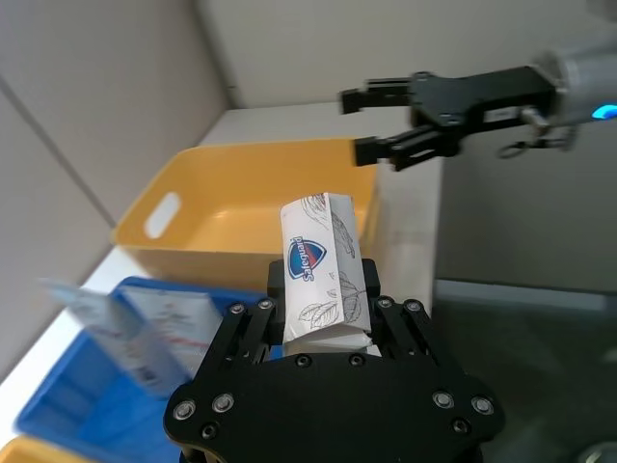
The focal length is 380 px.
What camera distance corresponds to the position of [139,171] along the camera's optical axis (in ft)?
2.24

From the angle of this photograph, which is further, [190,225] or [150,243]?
[190,225]

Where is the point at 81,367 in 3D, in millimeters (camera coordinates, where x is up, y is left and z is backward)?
(-141, 235, -390)

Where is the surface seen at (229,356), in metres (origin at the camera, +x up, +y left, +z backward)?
(-0.045, 0.028, -0.136)

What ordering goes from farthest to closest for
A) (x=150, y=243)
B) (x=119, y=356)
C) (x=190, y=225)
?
(x=190, y=225)
(x=150, y=243)
(x=119, y=356)

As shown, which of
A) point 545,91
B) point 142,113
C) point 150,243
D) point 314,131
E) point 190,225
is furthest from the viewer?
point 314,131

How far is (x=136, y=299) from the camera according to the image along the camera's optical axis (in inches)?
10.98

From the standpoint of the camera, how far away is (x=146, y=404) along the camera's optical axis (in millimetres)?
404

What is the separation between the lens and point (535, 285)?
1.16 metres

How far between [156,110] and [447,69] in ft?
1.85

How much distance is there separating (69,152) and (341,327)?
1.784 feet

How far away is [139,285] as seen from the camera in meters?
0.43

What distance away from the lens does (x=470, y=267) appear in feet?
3.85

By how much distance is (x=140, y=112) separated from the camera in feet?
2.13

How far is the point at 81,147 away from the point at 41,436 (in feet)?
1.27

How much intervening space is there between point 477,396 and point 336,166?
1.270ft

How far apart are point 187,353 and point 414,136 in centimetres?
24.1

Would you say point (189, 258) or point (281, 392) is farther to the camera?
point (189, 258)

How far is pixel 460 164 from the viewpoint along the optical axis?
907mm

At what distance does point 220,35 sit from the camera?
816 millimetres

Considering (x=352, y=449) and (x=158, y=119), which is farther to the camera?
(x=158, y=119)

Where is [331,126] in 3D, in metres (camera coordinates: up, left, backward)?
(0.215, -0.048, -0.777)

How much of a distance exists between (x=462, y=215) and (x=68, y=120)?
91.0cm
